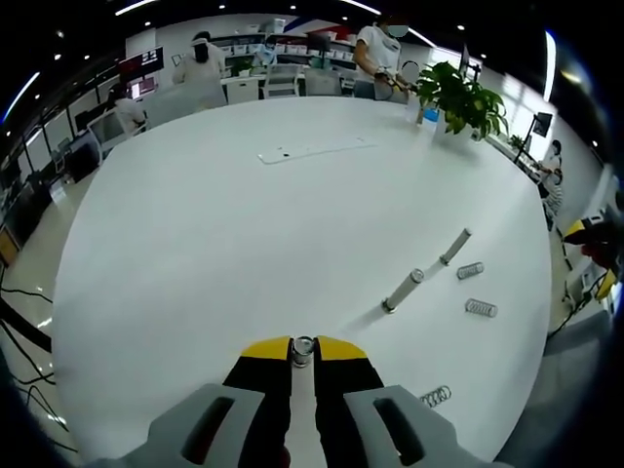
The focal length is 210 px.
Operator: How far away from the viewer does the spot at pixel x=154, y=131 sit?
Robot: 52.8 cm from the camera.
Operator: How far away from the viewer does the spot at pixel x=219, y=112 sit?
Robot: 60.2 cm from the camera.
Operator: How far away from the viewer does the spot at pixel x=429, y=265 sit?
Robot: 21.7 cm from the camera.
